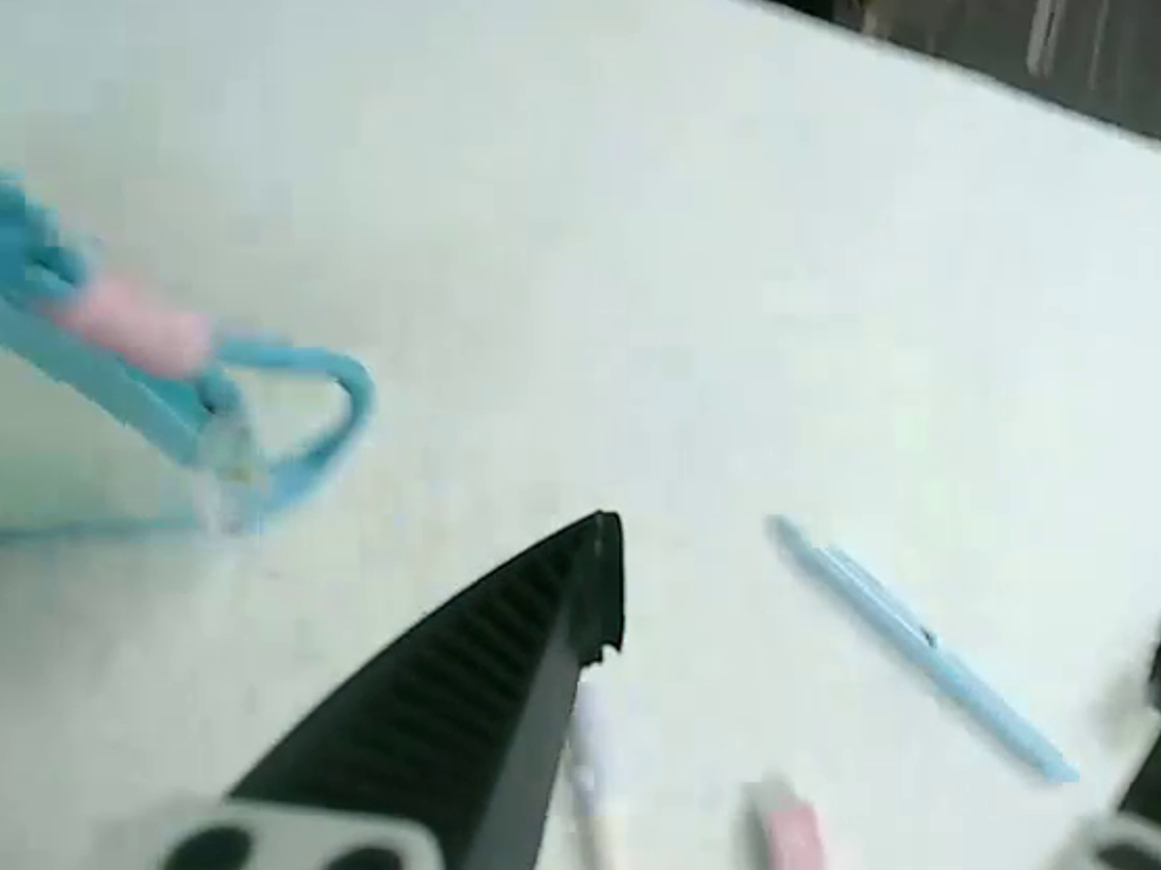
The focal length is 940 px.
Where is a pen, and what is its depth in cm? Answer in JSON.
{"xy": [921, 645], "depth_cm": 33.5}
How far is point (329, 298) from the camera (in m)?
0.336
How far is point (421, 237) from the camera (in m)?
0.347
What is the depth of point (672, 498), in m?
0.339
